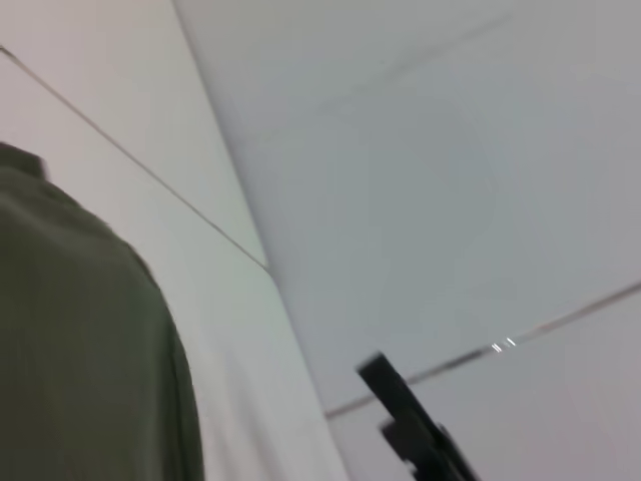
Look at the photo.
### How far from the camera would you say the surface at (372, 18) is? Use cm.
Approx. 75.1 centimeters.

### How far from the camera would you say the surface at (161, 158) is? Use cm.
Approx. 49.4 centimeters.

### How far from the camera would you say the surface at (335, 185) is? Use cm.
Approx. 72.2 centimeters.

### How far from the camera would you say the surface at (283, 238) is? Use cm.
Approx. 72.7 centimeters.

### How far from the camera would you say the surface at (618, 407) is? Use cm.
Approx. 57.2 centimeters.

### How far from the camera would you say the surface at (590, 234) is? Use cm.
Approx. 61.2 centimeters.

